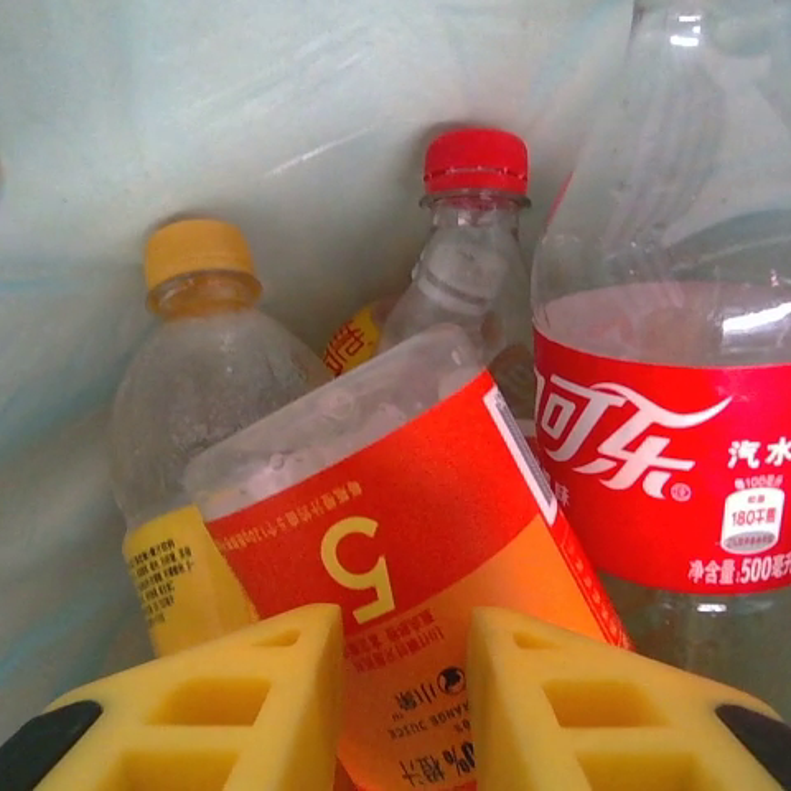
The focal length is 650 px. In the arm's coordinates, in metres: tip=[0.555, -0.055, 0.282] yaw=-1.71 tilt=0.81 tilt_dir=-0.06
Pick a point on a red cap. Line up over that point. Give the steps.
Red cap: pixel (472, 157)
Where the gripper would land: (406, 637)
Gap right in the image ≈ 0.013 m
Gap up in the image ≈ 0.125 m
Image right, in the arm's axes = (cos(yaw), sin(yaw)) = (cos(-1.71), sin(-1.71)) = (-0.139, -0.990)
Image up, in the arm's axes = (-sin(yaw), cos(yaw)) = (0.990, -0.139)
Move = gap right × image right + gap up × image up = 0.013 × (-0.139, -0.990) + 0.125 × (0.990, -0.139) = (0.122, -0.030) m
New position = tip + move = (0.555, -0.055) + (0.122, -0.030) = (0.677, -0.085) m
Distance to move = √(0.122² + (-0.030)²) = 0.126 m
Lined up to begin with (within 0.02 m)? 0.126 ≥ 0.02, so no
